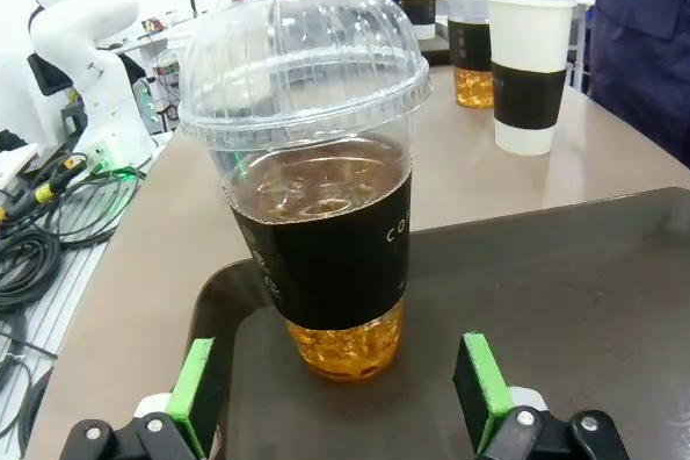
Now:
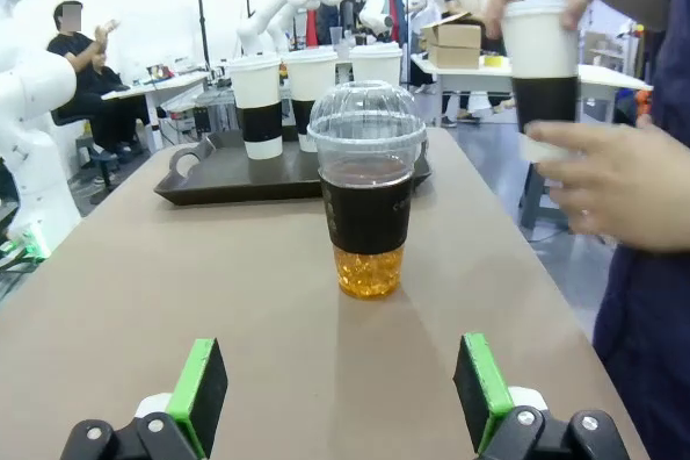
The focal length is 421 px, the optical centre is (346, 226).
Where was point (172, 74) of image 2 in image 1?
[163, 27]
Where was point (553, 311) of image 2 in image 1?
[598, 111]
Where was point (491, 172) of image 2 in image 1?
hidden
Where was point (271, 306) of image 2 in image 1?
[419, 116]
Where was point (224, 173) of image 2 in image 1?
hidden
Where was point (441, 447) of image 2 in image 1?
[573, 160]
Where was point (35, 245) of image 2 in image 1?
[109, 160]
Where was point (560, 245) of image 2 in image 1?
hidden
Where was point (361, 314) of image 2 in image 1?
[483, 114]
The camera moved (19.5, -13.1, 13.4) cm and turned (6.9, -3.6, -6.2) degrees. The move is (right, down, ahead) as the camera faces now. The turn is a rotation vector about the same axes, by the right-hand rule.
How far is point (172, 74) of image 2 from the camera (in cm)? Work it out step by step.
Same point in image 1: (163, 27)
Lens distortion: too large to triangulate
Depth by eye ≈ 223.9 cm
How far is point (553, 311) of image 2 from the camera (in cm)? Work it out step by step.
Same point in image 1: (598, 111)
Lens distortion: too large to triangulate
Depth by eye ≈ 33.0 cm
